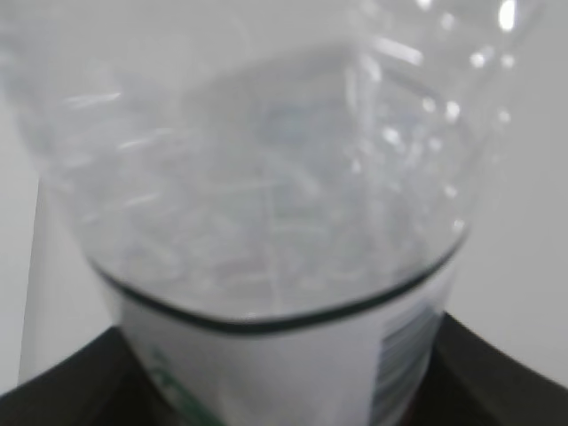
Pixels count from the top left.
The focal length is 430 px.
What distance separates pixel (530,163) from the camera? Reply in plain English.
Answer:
From the lens, pixel (530,163) is about 31.6 centimetres away.
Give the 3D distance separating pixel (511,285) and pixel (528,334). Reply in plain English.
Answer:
The estimated distance from pixel (528,334) to pixel (511,285) is 3.2 centimetres.
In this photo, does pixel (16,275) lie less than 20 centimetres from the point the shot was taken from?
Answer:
nope
